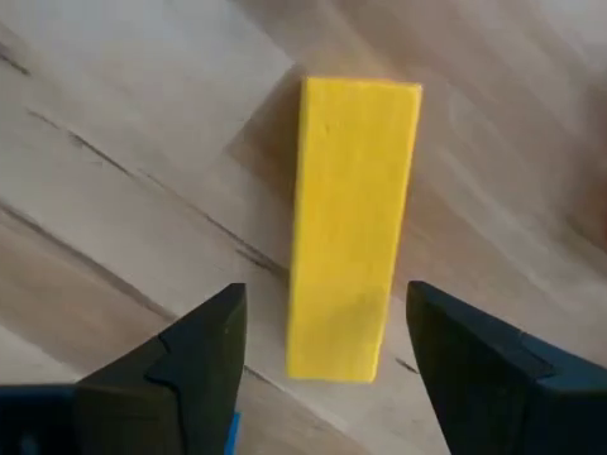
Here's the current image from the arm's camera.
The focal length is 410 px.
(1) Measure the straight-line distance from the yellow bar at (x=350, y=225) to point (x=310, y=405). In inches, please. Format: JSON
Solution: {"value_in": 3.2}
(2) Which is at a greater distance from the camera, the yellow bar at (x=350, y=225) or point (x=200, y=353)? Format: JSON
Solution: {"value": "yellow bar at (x=350, y=225)"}
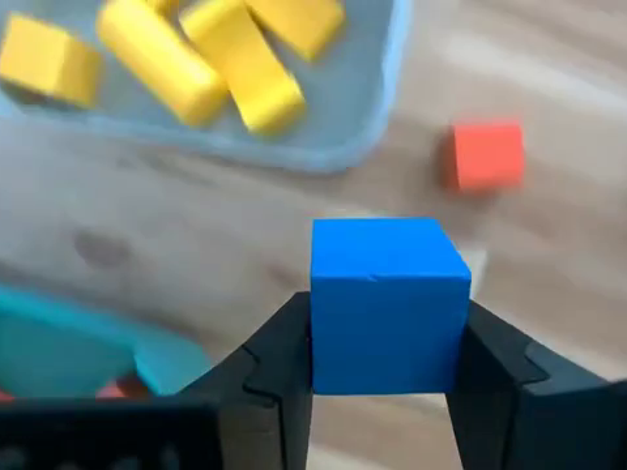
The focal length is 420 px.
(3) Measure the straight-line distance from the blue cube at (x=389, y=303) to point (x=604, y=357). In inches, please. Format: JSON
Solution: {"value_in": 8.0}
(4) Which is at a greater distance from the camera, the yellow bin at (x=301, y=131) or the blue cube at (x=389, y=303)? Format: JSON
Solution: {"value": "yellow bin"}
